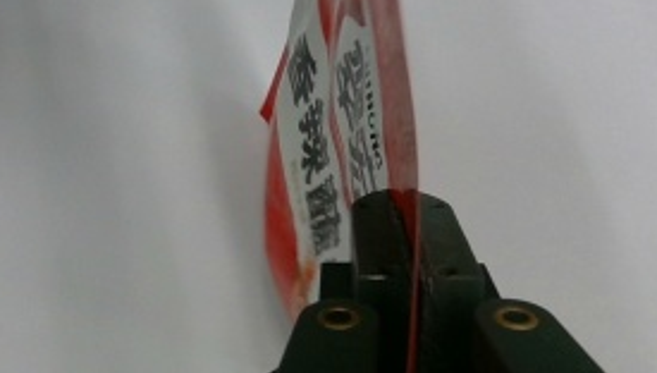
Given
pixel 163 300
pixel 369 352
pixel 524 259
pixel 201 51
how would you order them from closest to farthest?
pixel 369 352
pixel 163 300
pixel 524 259
pixel 201 51

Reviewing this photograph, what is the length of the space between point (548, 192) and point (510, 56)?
9.1 centimetres

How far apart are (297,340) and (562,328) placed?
35mm

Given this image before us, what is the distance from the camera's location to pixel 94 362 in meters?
0.25

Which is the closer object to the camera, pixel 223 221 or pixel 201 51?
pixel 223 221

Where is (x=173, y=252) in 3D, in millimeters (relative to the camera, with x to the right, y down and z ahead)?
(-80, 34, 270)

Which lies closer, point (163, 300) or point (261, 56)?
point (163, 300)

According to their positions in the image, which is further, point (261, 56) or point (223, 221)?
point (261, 56)

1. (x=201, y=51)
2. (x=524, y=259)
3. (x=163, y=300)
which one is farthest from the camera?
(x=201, y=51)

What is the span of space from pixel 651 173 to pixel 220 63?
0.870 feet

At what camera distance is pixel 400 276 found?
0.08 m

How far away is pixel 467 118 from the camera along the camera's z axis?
0.31 meters

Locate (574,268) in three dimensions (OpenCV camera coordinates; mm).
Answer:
(138, 46, 283)

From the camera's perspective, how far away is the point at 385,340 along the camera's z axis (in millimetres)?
81

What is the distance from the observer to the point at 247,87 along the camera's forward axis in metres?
0.30

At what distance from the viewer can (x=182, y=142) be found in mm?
289

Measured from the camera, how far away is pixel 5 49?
0.976 feet

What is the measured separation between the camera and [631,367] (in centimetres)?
26.8

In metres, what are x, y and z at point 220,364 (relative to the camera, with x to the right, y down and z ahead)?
(-0.052, 0.087, 0.254)

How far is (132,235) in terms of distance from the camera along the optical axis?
271 millimetres

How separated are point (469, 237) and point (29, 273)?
22.7 cm

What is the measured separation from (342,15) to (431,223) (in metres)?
0.06

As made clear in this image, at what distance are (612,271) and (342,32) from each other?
0.23 metres
